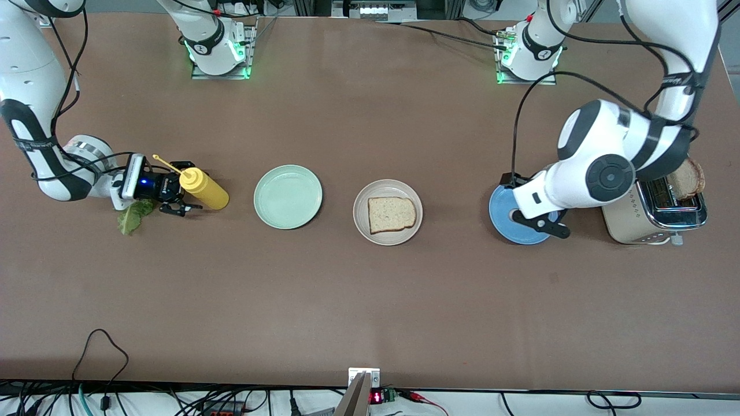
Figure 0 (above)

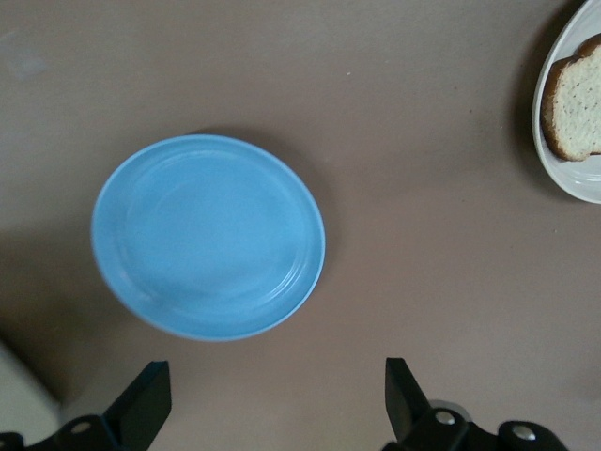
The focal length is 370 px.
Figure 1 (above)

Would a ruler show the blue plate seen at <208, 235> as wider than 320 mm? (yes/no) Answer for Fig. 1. No
